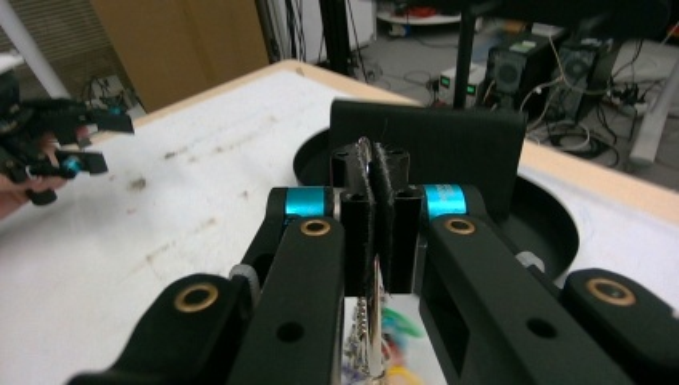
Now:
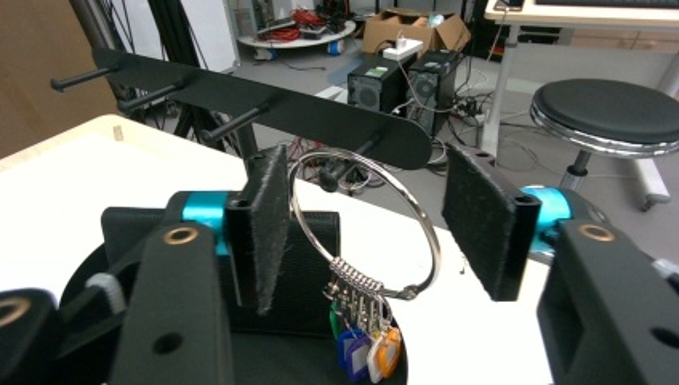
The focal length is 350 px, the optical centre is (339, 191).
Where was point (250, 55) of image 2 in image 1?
[385, 31]
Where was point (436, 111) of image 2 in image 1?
[586, 93]
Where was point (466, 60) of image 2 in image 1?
[635, 41]
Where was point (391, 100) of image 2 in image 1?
[533, 78]
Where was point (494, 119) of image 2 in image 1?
[660, 109]
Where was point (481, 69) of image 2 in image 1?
[651, 54]
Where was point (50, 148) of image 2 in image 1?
[253, 80]
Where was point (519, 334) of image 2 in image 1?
out of view
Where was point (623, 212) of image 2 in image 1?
out of view
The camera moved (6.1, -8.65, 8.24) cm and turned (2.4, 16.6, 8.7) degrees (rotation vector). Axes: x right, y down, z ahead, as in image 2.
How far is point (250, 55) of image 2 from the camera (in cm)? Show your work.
In image 1: (385, 31)
Lens distortion: small
Corrected for the turn = (385, 31) rotated by (-2.4, -16.6, -8.7) degrees = (260, 49)
Disparity in x = 260 - 250 = 10 px
Pixels from centre = 260 - 339 = -79 px
Depth = (focal length * move right - pixels from centre * move ahead) / disparity = (350 * 6.1 - (-79) * 8.24) / 10 = (2135 - (-650.96)) / 10 = 2785.96 / 10 = 278.6 cm
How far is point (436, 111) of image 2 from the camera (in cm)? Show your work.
In image 1: (586, 93)
Lens distortion: small
Corrected for the turn = (586, 93) rotated by (-2.4, -16.6, -8.7) degrees = (442, 97)
Disparity in y = 97 - 111 = -14 px
Pixels from centre = 97 - 191 = -94 px
Depth = (focal length * move down - pixels from centre * move ahead) / disparity = (350 * (-8.65) - (-94) * 8.24) / (-14) = (-3027.5 - (-774.56)) / (-14) = -2252.94 / (-14) = 160.9 cm
